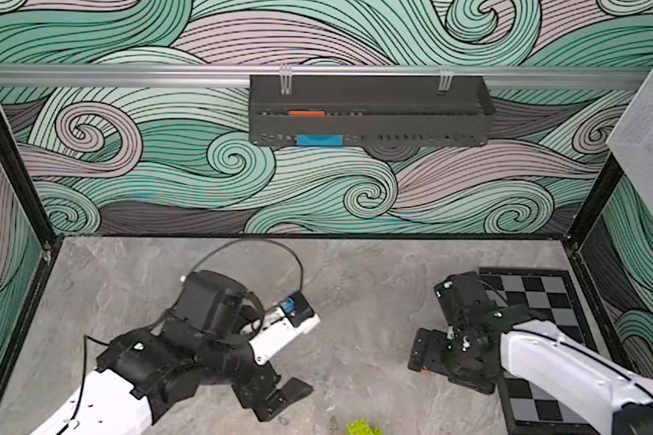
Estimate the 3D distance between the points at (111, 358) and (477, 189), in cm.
91.7
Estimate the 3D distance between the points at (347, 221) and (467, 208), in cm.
26.3
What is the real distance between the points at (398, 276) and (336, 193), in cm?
22.2
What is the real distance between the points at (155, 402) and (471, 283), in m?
0.46
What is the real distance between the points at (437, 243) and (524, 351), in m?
0.64
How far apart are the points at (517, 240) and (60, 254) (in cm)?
100.6
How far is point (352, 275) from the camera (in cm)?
117.3
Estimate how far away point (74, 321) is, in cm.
109.5
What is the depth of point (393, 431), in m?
0.94
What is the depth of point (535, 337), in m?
0.62
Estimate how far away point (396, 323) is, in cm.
111.5
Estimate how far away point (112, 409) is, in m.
0.49
